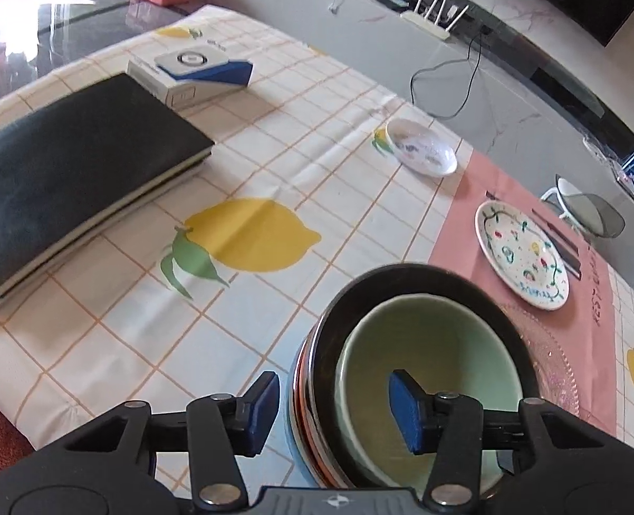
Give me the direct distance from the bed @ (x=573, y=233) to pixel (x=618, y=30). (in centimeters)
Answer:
The camera can't see the bed from here.
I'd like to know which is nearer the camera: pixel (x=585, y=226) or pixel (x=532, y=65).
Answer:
Pixel (x=585, y=226)
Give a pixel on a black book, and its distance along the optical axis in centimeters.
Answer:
(x=66, y=171), 23.7 centimeters
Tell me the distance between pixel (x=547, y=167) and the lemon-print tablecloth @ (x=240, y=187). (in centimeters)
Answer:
~141.0 centimeters
